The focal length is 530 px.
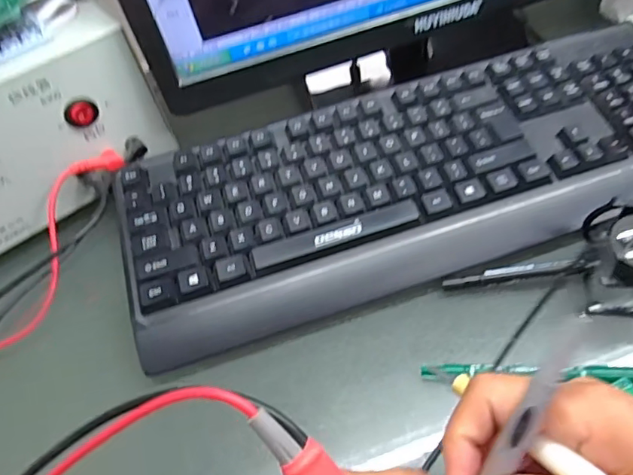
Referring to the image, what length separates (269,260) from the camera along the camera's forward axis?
1.115ft

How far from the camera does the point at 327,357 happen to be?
12.64 inches

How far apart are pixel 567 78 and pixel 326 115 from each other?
0.186m

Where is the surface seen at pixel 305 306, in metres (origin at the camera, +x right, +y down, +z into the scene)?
(-0.007, 0.044, 0.336)

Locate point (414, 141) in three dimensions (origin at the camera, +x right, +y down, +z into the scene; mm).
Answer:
(70, -68, 374)

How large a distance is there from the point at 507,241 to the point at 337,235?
0.113 metres

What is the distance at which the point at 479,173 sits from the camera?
35.5cm

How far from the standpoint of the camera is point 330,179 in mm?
366

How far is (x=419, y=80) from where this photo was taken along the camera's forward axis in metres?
0.406

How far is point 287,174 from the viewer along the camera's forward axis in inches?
14.68

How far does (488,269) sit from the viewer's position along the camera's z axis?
334mm

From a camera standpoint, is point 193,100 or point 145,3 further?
point 193,100

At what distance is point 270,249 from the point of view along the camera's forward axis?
34.3 cm

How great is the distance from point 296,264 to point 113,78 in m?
0.183

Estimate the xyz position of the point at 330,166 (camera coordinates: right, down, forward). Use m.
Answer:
(0.010, -0.050, 0.373)

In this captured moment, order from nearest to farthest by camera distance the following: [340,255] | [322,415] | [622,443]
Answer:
1. [622,443]
2. [322,415]
3. [340,255]

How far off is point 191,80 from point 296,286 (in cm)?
16.6

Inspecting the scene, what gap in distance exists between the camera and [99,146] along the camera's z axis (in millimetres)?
402

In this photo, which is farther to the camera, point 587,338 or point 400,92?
point 400,92

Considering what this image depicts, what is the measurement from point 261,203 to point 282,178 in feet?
0.081

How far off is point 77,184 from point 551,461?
0.367 metres

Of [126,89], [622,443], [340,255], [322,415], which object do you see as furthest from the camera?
[126,89]

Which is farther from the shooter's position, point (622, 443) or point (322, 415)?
point (322, 415)
